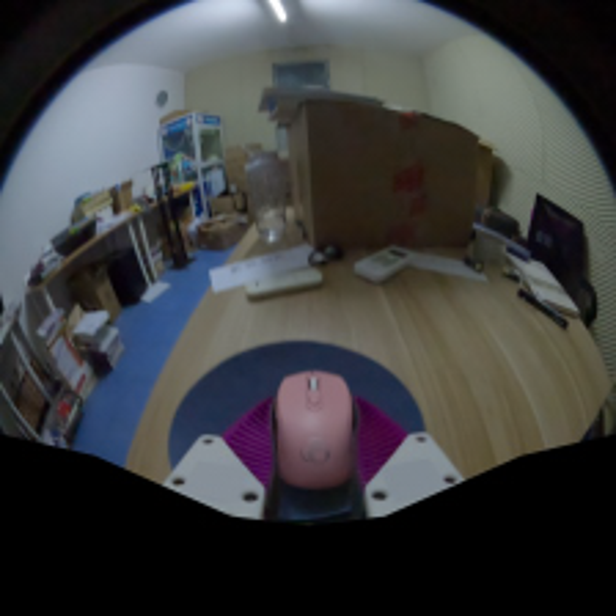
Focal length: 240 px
From the camera's viewpoint, the farther of the spot at (394,292) and the spot at (328,336) is the spot at (394,292).
The segment joining the spot at (457,193) and the spot at (328,336) has a length of 45.3 centimetres.
The camera sees the spot at (457,193) at a depth of 42.2 centimetres.
Of the two, the spot at (488,419) and the spot at (177,306), the farther is the spot at (177,306).
